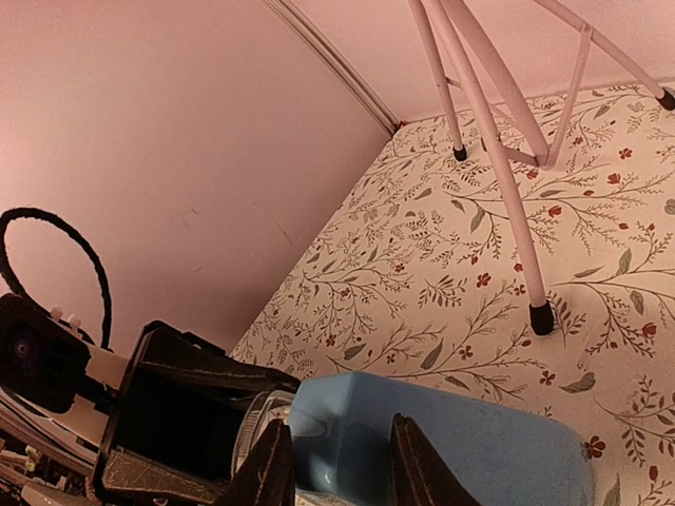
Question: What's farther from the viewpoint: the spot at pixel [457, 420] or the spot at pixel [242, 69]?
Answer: the spot at pixel [242, 69]

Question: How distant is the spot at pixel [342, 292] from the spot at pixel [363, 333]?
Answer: 8.8 cm

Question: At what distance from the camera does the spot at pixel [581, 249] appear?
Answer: 26.3 cm

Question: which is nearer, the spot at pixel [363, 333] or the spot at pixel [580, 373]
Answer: the spot at pixel [580, 373]

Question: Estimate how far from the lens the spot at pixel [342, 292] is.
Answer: 47.2 cm

